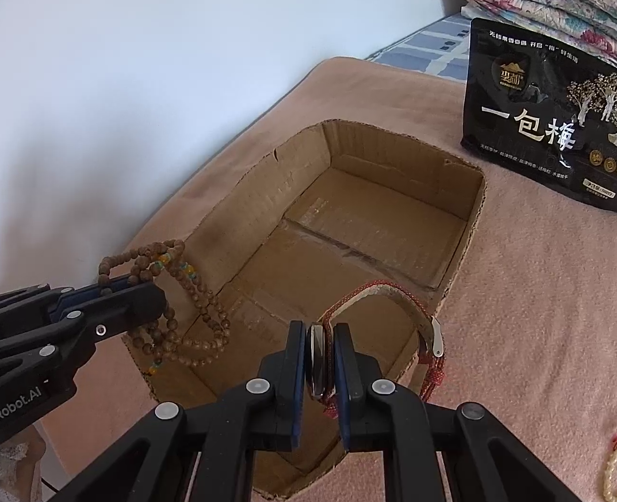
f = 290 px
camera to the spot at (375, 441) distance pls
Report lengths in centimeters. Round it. 6 cm
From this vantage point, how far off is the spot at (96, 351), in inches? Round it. 10 in
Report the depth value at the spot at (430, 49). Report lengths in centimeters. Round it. 50 cm
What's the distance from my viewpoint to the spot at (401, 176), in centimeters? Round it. 25 cm
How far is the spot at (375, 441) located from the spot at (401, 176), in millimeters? 231 mm
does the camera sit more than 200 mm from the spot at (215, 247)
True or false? True
